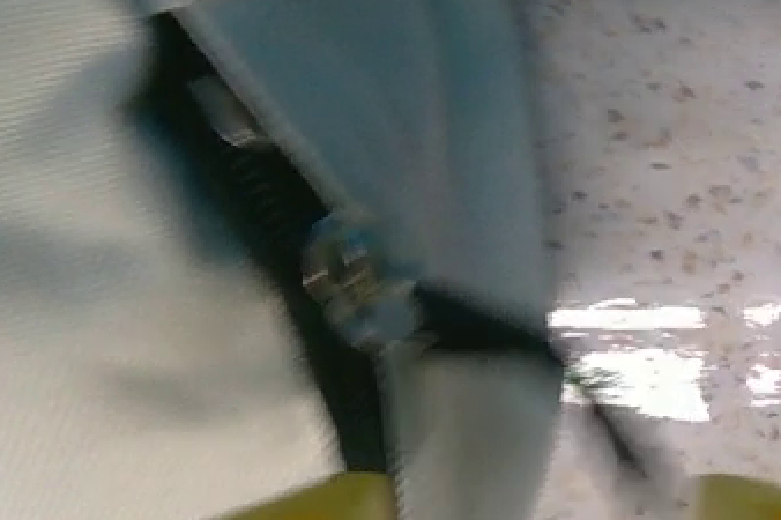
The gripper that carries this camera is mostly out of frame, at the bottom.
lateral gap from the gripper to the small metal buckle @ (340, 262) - 2 cm left
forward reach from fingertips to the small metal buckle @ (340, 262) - 2 cm
